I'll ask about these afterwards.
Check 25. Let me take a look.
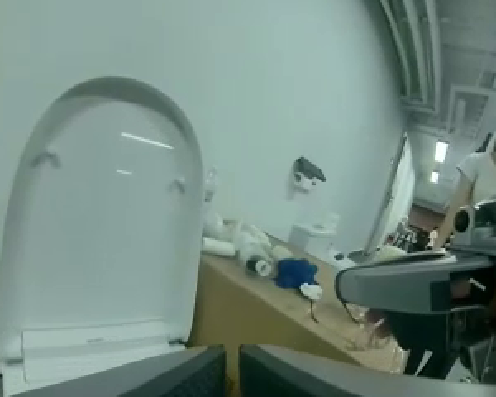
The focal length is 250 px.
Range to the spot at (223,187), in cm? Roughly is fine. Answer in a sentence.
The distance between the camera and the spot at (223,187) comes out to 103cm.

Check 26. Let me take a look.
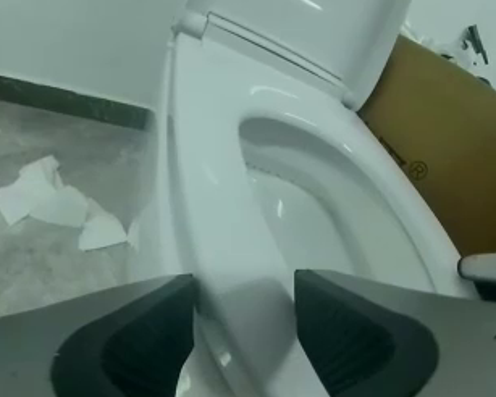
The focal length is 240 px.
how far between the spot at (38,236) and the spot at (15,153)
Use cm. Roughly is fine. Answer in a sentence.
Taking depth into account, the spot at (38,236) and the spot at (15,153) are 26cm apart.

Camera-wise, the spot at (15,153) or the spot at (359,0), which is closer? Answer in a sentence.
Between the spot at (15,153) and the spot at (359,0), the one that comes first in depth is the spot at (359,0).

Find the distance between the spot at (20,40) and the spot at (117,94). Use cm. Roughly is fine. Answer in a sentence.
A straight line from the spot at (20,40) to the spot at (117,94) would be 34cm long.

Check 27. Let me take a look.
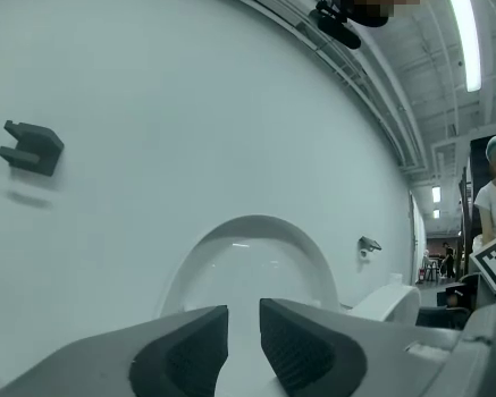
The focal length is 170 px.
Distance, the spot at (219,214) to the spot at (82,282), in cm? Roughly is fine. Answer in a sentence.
The distance of the spot at (219,214) from the spot at (82,282) is about 44cm.

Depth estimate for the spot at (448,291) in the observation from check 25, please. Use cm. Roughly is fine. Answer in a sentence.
The z-distance from the camera to the spot at (448,291) in the observation from check 25 is 13cm.

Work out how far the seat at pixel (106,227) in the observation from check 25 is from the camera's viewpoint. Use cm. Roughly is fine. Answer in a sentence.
Measured from the camera, the seat at pixel (106,227) in the observation from check 25 is 41cm away.

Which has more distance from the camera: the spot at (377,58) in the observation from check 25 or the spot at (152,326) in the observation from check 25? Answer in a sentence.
Comparing the spot at (152,326) in the observation from check 25 with the spot at (377,58) in the observation from check 25, the object at greater depth is the spot at (377,58) in the observation from check 25.

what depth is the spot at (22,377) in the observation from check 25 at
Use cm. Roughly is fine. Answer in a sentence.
From where the picture was taken, the spot at (22,377) in the observation from check 25 is about 25cm away.

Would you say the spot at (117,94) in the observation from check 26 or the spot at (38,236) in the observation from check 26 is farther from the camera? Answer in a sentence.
For the spot at (117,94) in the observation from check 26 versus the spot at (38,236) in the observation from check 26, the deeper object is the spot at (117,94) in the observation from check 26.

